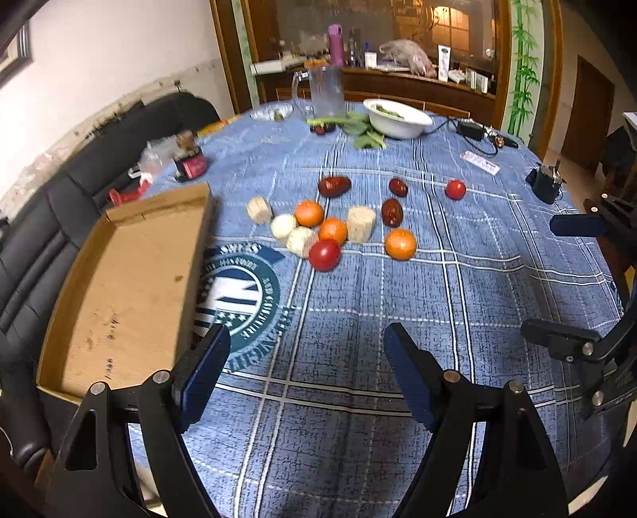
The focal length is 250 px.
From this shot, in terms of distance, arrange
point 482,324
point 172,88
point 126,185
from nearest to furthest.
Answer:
point 482,324 < point 126,185 < point 172,88

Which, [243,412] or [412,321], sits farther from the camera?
[412,321]

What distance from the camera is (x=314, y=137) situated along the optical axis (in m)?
0.470

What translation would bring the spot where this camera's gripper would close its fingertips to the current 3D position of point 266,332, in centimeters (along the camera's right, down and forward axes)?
(-3.5, 2.8, 7.6)

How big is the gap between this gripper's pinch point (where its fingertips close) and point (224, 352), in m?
0.048

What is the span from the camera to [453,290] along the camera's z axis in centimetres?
21.1

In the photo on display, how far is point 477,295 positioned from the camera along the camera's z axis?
203 mm

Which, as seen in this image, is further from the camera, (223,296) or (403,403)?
(223,296)

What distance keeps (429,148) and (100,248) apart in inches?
24.29

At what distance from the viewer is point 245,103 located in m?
1.358

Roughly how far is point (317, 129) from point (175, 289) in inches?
16.62

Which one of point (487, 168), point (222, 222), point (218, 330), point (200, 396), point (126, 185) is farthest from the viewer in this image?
point (126, 185)

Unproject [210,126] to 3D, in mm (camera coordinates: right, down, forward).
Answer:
(-534, -748, 1147)

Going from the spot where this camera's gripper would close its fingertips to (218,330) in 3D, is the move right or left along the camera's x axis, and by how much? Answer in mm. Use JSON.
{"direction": "left", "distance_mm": 38}

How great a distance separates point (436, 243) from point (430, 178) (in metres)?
0.144

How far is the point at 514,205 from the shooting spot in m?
0.281

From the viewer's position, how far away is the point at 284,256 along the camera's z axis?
26.3 centimetres

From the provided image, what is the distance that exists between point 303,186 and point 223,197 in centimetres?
12.3

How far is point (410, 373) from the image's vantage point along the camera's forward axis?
78 millimetres

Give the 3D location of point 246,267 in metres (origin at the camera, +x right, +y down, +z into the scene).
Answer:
(-0.064, 0.007, 0.258)

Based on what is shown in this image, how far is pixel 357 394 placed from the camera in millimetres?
163

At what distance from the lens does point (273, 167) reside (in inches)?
15.42

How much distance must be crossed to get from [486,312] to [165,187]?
0.526 meters

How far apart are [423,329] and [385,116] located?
0.393 metres

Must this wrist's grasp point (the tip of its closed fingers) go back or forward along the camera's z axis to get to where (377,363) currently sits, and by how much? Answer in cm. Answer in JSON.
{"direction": "forward", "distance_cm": 4.7}

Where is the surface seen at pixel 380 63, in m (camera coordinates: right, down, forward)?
(0.346, -0.931, 0.842)

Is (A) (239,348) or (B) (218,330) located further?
(A) (239,348)
